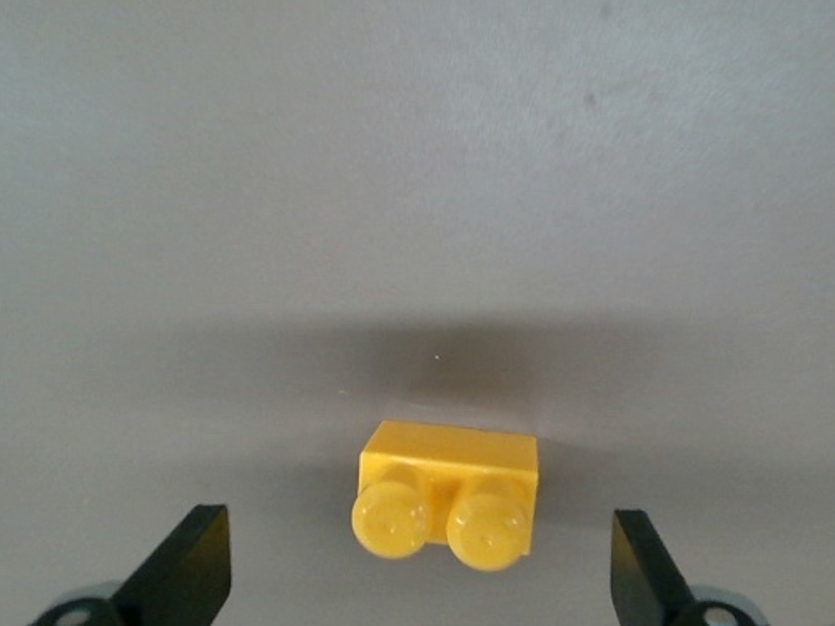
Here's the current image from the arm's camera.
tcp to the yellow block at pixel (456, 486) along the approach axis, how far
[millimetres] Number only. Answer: 53
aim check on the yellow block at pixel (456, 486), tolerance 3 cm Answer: Yes
